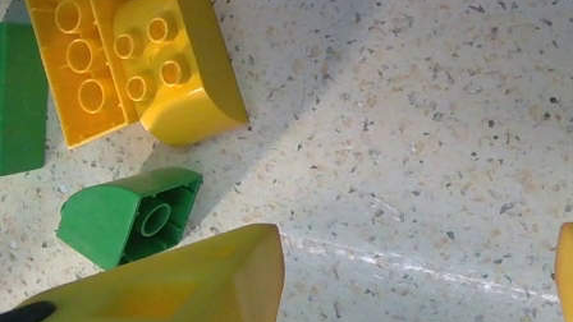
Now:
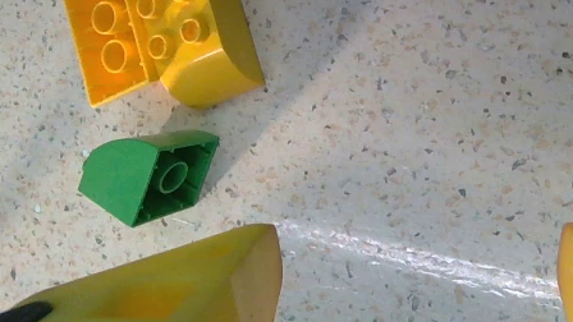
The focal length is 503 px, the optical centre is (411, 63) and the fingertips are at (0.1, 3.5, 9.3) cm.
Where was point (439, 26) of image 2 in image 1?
[426, 67]
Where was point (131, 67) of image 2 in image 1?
[109, 107]
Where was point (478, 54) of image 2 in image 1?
[466, 97]
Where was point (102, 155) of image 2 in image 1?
[81, 201]
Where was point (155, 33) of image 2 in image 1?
[134, 74]
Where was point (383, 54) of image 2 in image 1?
[369, 95]
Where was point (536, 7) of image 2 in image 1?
[524, 51]
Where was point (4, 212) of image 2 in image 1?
out of view
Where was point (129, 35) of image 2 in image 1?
[107, 74]
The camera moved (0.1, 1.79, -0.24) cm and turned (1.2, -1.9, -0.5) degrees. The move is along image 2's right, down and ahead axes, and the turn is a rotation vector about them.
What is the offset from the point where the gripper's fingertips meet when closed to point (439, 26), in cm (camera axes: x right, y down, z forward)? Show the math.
Same point in image 1: (426, 67)
Lens distortion: small
With the camera's turn undone = (426, 67) rotated by (-1.2, 1.9, 0.5) degrees = (443, 78)
Disparity in y = 78 - 26 = 52 px
Pixels from centre = 78 - 63 = 15 px
Depth = (focal length * move down - pixels from centre * move ahead) / disparity = (503 * 1.79 - 15 * (-0.24)) / 52 = (900.37 - (-3.6)) / 52 = 903.97 / 52 = 17.4 cm
Right of the camera = (x - centre x) * depth / focal length = (439 - 411) * 17.4 / 503 = 1.0 cm
Down from the camera = (y - centre y) * depth / focal length = (26 - 63) * 17.4 / 503 = -1.3 cm
From the fingertips = (right, down, depth) - fingertips = (1.0, -1.3, 17.4) - (0.1, 3.5, 9.3) = (0.9, -4.8, 8.1) cm
Between the fingers? no
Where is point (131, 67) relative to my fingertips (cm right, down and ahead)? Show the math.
Same point in image 1: (109, 107)
Lens distortion: small
With the camera's turn undone = (109, 107) rotated by (-1.2, 1.9, 0.5) degrees = (130, 114)
Disparity in y = 114 - 67 = 47 px
Pixels from centre = 114 - 63 = 51 px
Depth = (focal length * move down - pixels from centre * move ahead) / disparity = (503 * 1.79 - 51 * (-0.24)) / 47 = (900.37 - (-12.24)) / 47 = 912.61 / 47 = 19.4 cm
Right of the camera = (x - centre x) * depth / focal length = (131 - 411) * 19.4 / 503 = -10.8 cm
Down from the camera = (y - centre y) * depth / focal length = (67 - 63) * 19.4 / 503 = 0.2 cm
From the fingertips = (right, down, depth) - fingertips = (-10.8, 0.2, 19.4) - (0.1, 3.5, 9.3) = (-10.9, -3.3, 10.1) cm
Between the fingers? no
